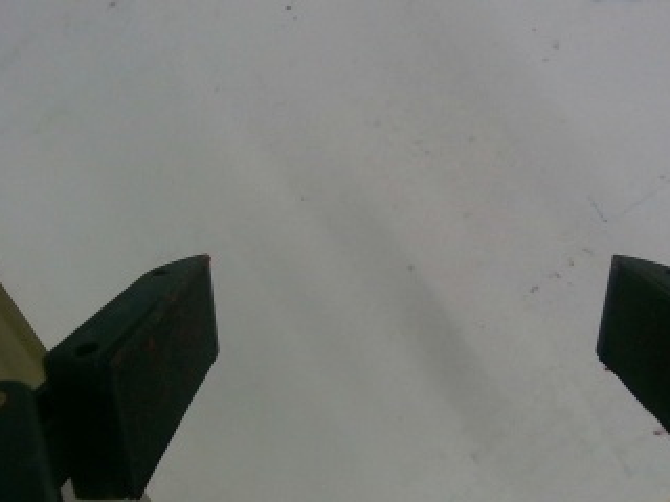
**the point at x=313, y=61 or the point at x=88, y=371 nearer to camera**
point at x=88, y=371

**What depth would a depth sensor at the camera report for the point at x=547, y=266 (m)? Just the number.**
0.203

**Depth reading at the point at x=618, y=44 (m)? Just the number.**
0.199

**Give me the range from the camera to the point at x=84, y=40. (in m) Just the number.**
0.222

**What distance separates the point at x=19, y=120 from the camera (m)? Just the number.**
0.226

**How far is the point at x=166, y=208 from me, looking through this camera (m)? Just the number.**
0.220

